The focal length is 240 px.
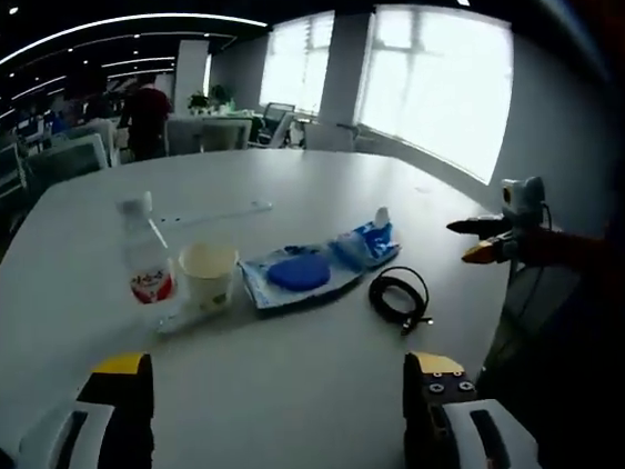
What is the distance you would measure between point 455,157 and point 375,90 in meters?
1.306

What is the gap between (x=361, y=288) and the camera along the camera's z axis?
373mm

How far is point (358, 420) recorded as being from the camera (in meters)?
0.195

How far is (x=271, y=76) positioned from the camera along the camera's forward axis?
3.843 meters

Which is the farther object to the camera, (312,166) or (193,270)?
(312,166)

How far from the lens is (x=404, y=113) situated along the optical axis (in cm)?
225.8

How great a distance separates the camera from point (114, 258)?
1.042ft

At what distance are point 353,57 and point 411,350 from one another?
3339 mm

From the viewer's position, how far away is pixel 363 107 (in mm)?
2706

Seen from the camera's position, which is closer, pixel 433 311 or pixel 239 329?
pixel 239 329

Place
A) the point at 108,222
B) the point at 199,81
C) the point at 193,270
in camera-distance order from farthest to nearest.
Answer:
the point at 199,81 > the point at 108,222 > the point at 193,270

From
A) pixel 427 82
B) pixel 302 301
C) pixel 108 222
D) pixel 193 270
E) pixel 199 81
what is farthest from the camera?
pixel 199 81

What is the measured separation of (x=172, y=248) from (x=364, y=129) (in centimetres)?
284.1

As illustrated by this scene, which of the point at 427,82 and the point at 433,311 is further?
the point at 427,82

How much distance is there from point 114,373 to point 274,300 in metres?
0.269

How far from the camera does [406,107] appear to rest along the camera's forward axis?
7.232 ft

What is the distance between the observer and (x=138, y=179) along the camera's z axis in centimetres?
60.7

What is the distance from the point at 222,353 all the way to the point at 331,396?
137 millimetres

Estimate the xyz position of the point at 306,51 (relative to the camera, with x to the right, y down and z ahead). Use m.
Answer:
(-0.001, -3.045, 3.054)

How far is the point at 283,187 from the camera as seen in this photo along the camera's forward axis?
663 millimetres

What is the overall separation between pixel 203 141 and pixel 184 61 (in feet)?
15.506

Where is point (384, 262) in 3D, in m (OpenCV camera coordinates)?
(0.141, 0.054, 0.440)

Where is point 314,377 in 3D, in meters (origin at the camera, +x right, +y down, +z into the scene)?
(0.006, 0.164, 0.236)
